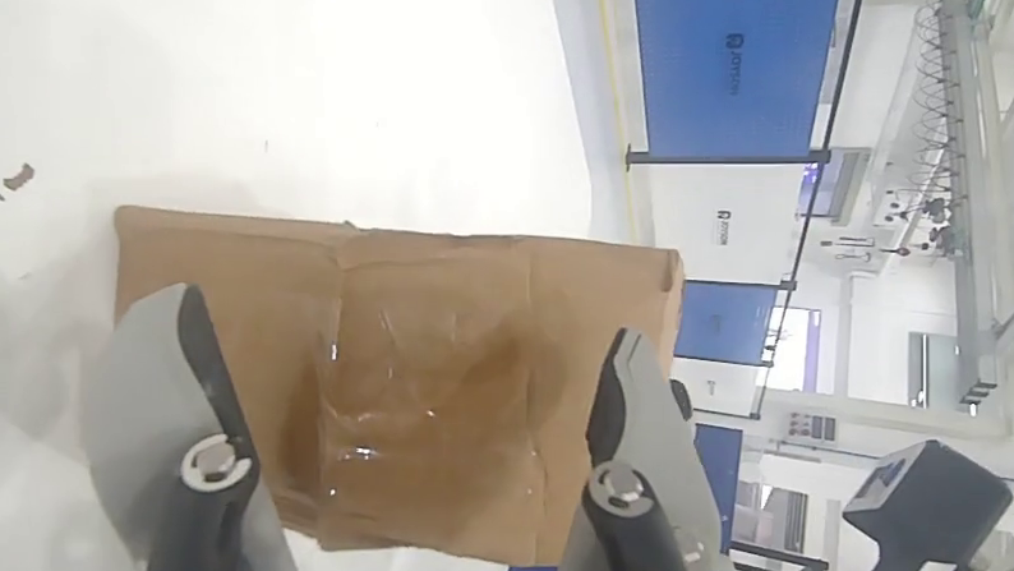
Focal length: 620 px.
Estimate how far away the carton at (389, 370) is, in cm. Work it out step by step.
Actual span: about 7.8 cm
Edges: (377, 548), (400, 232)
Apparent span = sqrt((400 - 377)^2 + (548 - 232)^2) = 317 px
Depth = focal length * actual span / apparent span = 620 * 7.8 / 317 = 15.3 cm
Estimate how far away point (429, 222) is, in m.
0.347
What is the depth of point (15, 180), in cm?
14.5
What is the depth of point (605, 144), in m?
3.655
